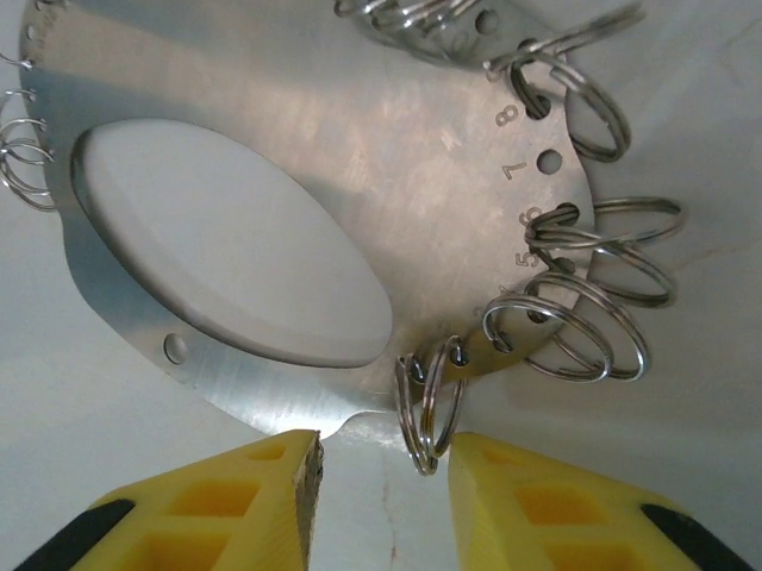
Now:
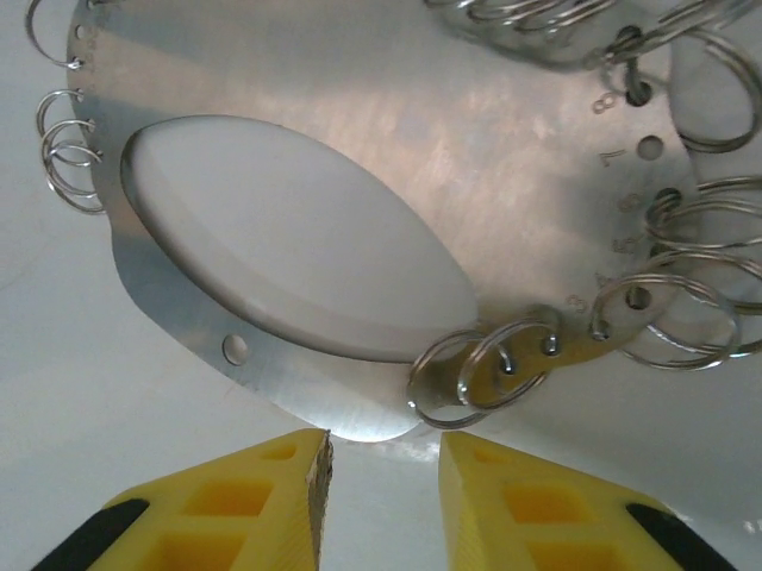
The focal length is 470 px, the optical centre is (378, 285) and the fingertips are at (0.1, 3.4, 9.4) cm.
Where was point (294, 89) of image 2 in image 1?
[225, 93]
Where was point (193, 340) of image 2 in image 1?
[136, 338]
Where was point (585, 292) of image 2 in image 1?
[489, 303]
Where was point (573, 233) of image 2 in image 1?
[479, 245]
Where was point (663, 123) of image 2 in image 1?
[561, 137]
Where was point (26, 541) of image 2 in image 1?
out of view
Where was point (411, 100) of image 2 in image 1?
[330, 107]
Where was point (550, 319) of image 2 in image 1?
[460, 330]
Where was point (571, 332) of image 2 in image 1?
[478, 343]
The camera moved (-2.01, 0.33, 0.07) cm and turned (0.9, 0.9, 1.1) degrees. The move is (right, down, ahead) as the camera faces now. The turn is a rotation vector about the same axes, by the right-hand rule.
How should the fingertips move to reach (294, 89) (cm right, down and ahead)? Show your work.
Match in image 1: (225, 93)
Lens distortion: small
Corrected for the turn = (225, 93) rotated by (-0.9, -0.9, -1.1) degrees = (214, 104)
Shift in x = 214 - 294 = -80 px
Pixels from centre = 214 - 378 = -164 px
Depth = (focal length * move right - pixels from centre * move ahead) / shift = (470 * (-2.01) - (-164) * 0.07) / (-80) = (-944.7 - (-11.48)) / (-80) = -933.22 / (-80) = 11.7 cm
Right of the camera = (x - centre x) * depth / focal length = (294 - 378) * 11.7 / 470 = -2.1 cm
Down from the camera = (y - centre y) * depth / focal length = (89 - 285) * 11.7 / 470 = -4.9 cm
Offset = (right, down, depth) - fingertips = (-2.1, -4.9, 11.7) - (0.1, 3.4, 9.4) = (-2.2, -8.3, 2.3) cm
Would the fingertips close on that exact spot? no
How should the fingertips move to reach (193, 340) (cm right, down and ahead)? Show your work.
Match in image 1: (136, 338)
Lens distortion: small
Corrected for the turn = (136, 338) rotated by (-0.9, -0.9, -1.1) degrees = (127, 351)
Shift in x = 127 - 193 = -66 px
Pixels from centre = 127 - 378 = -251 px
Depth = (focal length * move right - pixels from centre * move ahead) / shift = (470 * (-2.01) - (-251) * 0.07) / (-66) = (-944.7 - (-17.57)) / (-66) = -927.13 / (-66) = 14.0 cm
Right of the camera = (x - centre x) * depth / focal length = (193 - 378) * 14.0 / 470 = -5.5 cm
Down from the camera = (y - centre y) * depth / focal length = (340 - 285) * 14.0 / 470 = 1.6 cm
Offset = (right, down, depth) - fingertips = (-5.5, 1.6, 14.0) - (0.1, 3.4, 9.4) = (-5.6, -1.8, 4.6) cm
Would the fingertips close on that exact spot? no
